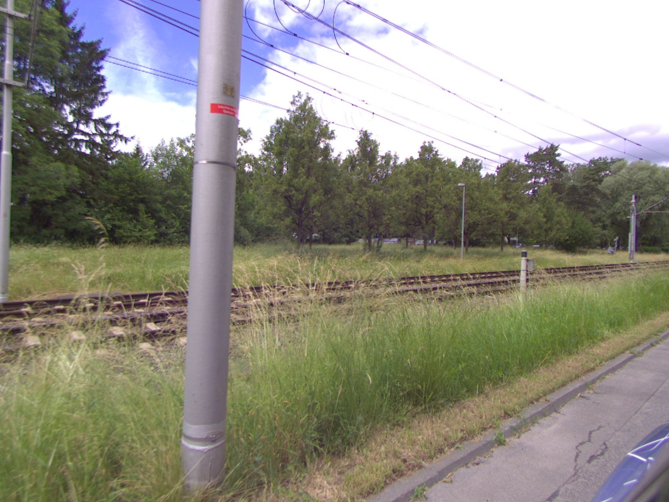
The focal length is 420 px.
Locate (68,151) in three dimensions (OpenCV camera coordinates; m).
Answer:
(-16.58, -5.96, 24.96)

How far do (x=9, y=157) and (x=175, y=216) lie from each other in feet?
36.0

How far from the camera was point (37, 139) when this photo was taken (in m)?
27.2

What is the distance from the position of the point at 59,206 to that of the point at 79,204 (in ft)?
3.79

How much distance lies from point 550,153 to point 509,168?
104 feet

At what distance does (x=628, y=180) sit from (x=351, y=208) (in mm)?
69358

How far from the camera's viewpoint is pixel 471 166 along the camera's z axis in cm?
4249

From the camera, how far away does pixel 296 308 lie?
32.3 ft

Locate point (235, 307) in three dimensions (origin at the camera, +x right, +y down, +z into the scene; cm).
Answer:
(-219, 119, 910)

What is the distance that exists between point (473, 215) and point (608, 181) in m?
55.9

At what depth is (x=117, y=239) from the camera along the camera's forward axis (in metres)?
27.4

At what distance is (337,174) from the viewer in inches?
1053

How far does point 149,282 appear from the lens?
14.3 m

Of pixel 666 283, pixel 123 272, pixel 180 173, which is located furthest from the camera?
pixel 180 173

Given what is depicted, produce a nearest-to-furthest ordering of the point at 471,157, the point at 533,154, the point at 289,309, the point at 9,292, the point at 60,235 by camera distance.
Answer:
the point at 9,292 → the point at 289,309 → the point at 60,235 → the point at 471,157 → the point at 533,154

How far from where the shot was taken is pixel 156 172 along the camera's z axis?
30591 mm

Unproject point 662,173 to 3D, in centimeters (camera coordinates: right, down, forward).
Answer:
(5736, -1314, 7832)

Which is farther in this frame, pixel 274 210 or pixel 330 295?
pixel 274 210

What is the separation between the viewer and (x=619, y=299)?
912 cm

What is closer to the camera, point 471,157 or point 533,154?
point 471,157

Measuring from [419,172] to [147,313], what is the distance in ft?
101

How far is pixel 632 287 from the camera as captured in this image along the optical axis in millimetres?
9759

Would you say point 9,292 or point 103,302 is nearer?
point 9,292
